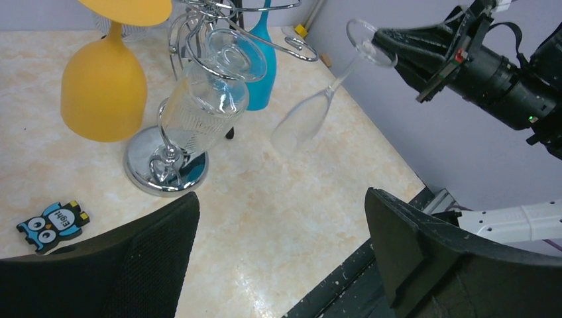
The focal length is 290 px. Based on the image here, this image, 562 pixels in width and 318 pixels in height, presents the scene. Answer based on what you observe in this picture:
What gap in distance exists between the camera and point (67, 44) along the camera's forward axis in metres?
0.575

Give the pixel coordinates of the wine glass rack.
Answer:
(140, 165)

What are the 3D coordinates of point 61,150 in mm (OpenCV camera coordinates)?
(-366, -14, 461)

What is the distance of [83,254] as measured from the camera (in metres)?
0.069

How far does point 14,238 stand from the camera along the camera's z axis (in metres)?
0.378

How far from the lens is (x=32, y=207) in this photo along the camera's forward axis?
0.404m

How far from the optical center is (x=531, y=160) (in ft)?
2.311

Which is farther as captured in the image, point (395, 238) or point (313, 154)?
point (313, 154)

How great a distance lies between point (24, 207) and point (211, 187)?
27.0 cm

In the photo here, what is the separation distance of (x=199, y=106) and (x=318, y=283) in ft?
1.378

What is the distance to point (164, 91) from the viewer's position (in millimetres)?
616

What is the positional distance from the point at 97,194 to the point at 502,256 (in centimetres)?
52.1

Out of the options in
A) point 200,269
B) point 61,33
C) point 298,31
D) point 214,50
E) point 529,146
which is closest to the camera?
point 214,50

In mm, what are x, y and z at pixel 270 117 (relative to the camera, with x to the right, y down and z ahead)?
(-39, -104, 716)

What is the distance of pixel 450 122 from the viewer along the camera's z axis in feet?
2.662

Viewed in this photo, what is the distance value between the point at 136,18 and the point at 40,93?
1.391 feet

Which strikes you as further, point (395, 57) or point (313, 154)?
point (313, 154)

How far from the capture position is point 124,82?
0.274m
